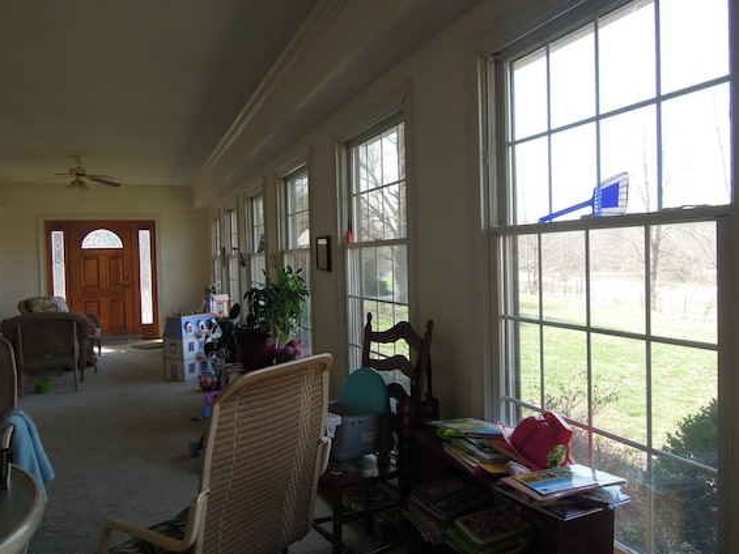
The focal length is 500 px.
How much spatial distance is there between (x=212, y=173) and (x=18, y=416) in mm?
5397

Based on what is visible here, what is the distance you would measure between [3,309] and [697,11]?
9.96 metres

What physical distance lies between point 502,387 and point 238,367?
8.91 feet

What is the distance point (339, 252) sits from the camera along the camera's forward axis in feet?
11.9

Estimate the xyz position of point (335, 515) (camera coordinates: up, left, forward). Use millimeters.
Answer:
(-963, 138, 2034)

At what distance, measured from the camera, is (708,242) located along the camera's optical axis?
137 cm

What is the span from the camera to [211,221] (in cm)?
948

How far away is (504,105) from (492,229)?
51 cm

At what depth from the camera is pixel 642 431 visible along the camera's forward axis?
5.07 ft

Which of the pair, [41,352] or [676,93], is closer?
[676,93]

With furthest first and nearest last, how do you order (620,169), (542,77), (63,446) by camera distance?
(63,446) → (542,77) → (620,169)

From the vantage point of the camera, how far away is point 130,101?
14.1 feet

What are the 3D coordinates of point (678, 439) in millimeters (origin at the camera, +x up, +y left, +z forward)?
(-462, -876, 1451)

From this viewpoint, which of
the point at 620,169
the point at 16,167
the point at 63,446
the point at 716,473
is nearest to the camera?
the point at 716,473

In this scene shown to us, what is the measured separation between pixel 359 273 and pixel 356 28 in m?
1.59

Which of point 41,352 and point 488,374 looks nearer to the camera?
point 488,374

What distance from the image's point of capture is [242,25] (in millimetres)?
2962

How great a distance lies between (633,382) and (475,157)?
1.06 metres

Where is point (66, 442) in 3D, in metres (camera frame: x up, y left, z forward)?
(-1.29, 2.37, 3.87)

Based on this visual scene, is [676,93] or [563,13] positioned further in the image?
[563,13]

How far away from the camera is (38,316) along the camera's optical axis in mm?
5256

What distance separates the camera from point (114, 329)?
30.4 feet

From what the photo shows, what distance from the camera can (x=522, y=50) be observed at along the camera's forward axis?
197 centimetres
